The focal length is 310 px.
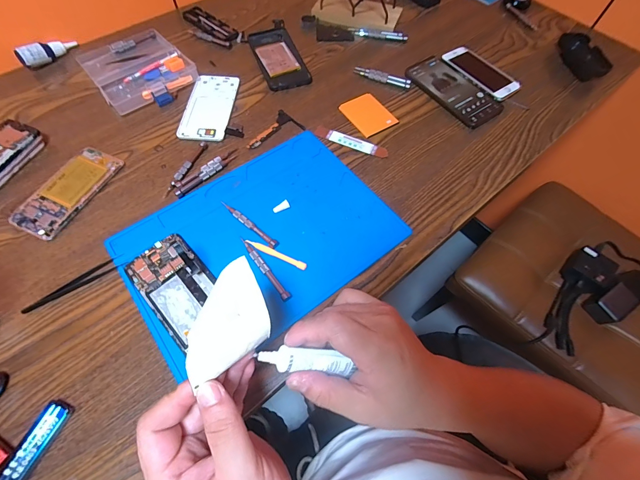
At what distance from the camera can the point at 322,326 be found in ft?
0.71

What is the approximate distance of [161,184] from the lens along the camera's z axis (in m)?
0.44

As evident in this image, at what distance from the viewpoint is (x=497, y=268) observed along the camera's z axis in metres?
0.76

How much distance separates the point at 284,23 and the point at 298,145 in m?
0.32

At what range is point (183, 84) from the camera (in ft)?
1.73

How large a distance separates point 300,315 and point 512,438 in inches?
9.19

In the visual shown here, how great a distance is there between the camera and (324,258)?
39.0cm

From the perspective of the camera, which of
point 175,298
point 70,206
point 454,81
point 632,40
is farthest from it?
point 632,40

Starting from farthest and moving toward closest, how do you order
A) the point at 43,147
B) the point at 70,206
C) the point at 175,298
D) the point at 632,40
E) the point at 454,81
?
the point at 632,40
the point at 454,81
the point at 43,147
the point at 70,206
the point at 175,298

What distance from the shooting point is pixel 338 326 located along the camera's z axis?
21.3 cm

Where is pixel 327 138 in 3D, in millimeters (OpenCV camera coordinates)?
(11, -158, 488)

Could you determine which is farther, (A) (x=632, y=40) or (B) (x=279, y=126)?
(A) (x=632, y=40)

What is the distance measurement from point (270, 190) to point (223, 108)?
0.18m

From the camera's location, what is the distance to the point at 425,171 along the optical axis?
1.513 ft

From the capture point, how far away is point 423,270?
3.847 ft

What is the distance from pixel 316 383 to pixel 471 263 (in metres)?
0.67

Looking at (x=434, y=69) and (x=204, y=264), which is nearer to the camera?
(x=204, y=264)

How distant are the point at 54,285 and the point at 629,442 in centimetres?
61.0

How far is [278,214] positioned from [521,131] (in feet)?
1.36

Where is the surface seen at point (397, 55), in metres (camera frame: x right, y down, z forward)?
(0.145, -0.345, 0.588)

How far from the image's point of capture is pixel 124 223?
414 mm

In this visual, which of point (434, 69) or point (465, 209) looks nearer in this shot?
point (465, 209)

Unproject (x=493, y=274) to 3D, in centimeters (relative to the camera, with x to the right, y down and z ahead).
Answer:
(42.0, 8.4, 76.0)
